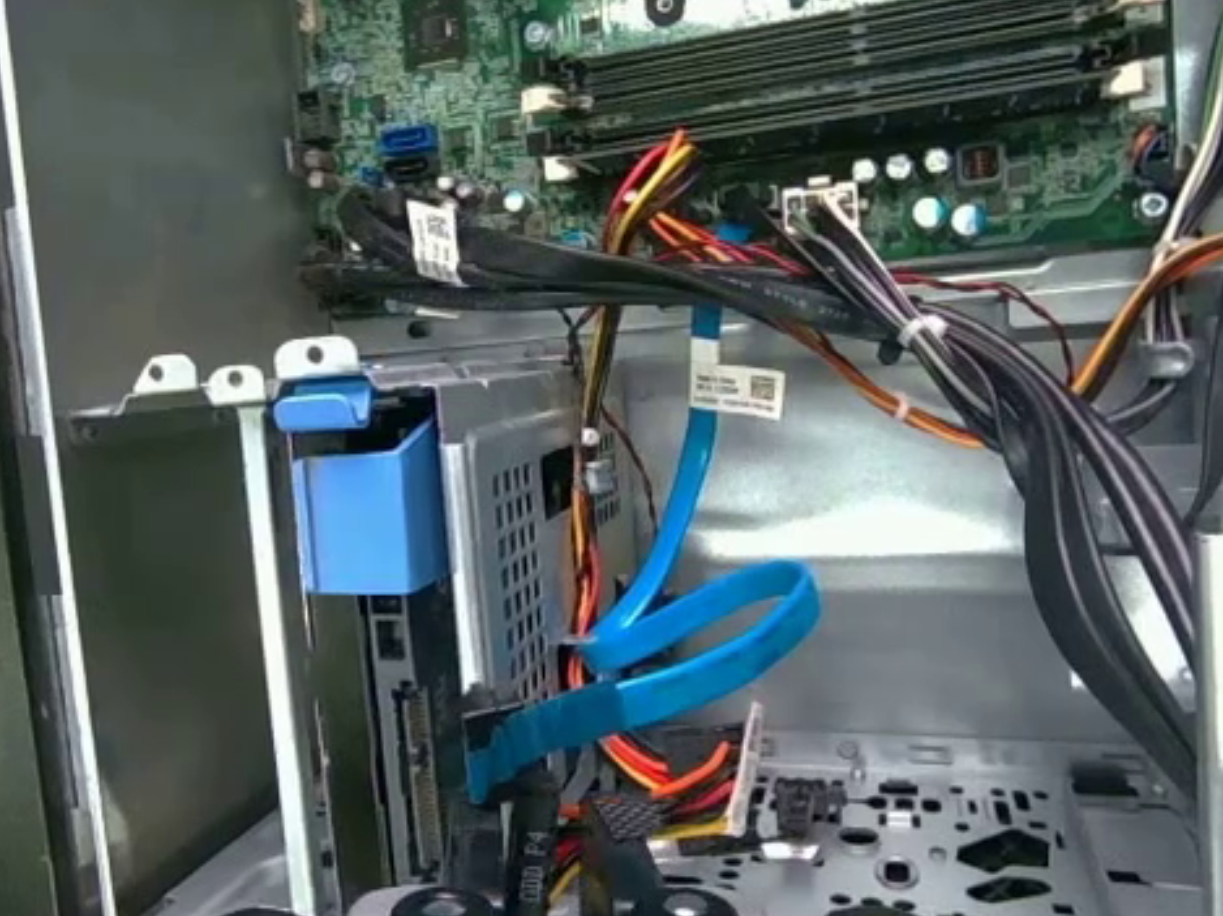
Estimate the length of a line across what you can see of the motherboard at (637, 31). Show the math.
Physical size ~ 24.3 cm
Edge pixels: (301, 31), (1166, 31)
Size in the image = 1166 - 301 = 865 px
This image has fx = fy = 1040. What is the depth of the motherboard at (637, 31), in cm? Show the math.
Distance from the camera = focal length * physical size / size in the image = 1040 * 24.3 / 865 = 29.2 cm
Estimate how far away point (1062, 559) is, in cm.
18.3
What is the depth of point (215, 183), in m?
0.287
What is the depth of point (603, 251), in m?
0.238
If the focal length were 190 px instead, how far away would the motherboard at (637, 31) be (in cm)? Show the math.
Distance from the camera = focal length * physical size / size in the image = 190 * 24.3 / 865 = 5.3 cm
